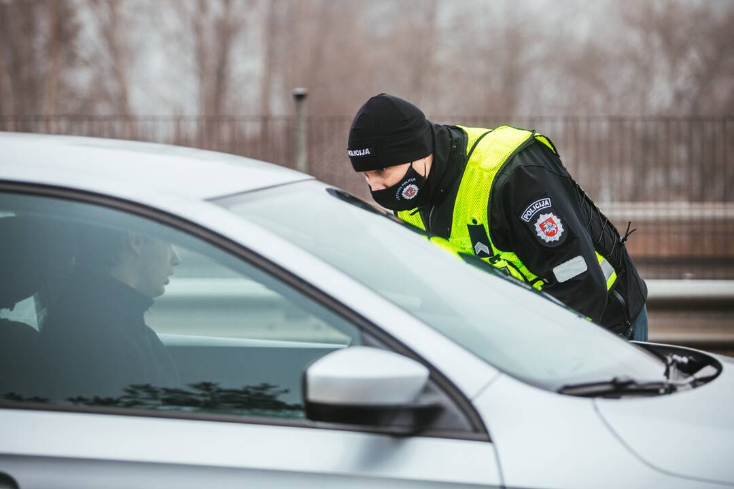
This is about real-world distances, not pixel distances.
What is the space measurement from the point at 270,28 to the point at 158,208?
39.2 meters

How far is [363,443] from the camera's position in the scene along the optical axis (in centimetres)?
273

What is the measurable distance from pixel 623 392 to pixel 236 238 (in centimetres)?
81

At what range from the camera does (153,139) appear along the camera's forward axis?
16766 mm

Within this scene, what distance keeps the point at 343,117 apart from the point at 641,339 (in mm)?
10809

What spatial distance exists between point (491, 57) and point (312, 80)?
28.4 ft

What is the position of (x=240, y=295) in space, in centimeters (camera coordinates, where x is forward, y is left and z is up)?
(487, 39, -16)

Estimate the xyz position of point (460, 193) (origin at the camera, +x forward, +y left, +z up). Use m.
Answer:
(5.11, -0.30, 0.17)

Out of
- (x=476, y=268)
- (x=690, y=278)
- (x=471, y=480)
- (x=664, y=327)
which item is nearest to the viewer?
(x=471, y=480)

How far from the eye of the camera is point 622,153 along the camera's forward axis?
17.0m

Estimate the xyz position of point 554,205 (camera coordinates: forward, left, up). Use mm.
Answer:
(4723, -564, 117)

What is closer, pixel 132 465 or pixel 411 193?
pixel 132 465

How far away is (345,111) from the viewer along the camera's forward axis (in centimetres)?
4112

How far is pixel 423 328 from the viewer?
290cm

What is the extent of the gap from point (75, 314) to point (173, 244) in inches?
18.0

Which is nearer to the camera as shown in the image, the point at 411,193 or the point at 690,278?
the point at 411,193

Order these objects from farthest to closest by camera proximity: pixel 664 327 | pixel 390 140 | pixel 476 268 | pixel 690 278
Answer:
pixel 690 278 → pixel 664 327 → pixel 390 140 → pixel 476 268

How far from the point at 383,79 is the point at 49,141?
4333 centimetres

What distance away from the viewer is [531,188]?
4.77 m

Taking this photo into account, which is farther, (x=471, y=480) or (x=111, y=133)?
(x=111, y=133)

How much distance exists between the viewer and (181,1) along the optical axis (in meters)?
40.2

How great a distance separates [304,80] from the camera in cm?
4362

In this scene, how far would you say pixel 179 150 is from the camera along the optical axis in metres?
3.91
